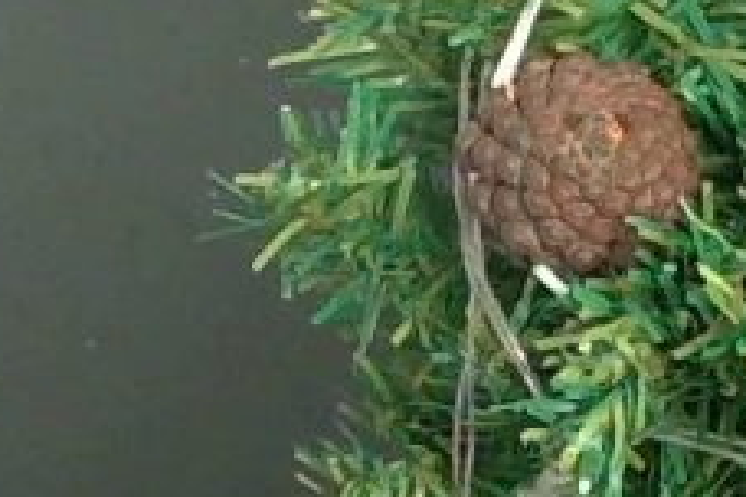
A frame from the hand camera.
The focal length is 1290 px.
Which way should the pine cone be pushed to move it toward the middle of the photo, left or right?
Answer:
left
With the least rotation, the arm should get the pine cone off the edge of the image. Should the camera yaw right or left?
Answer:
left
